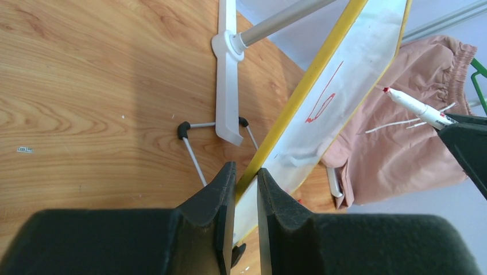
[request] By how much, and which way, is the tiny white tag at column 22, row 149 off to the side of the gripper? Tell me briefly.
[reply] Maybe 15.3 centimetres to the left.
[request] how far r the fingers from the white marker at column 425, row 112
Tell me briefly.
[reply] Close to 12.8 centimetres.
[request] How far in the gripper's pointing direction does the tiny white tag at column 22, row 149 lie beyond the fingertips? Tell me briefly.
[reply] 1.8 centimetres or so.
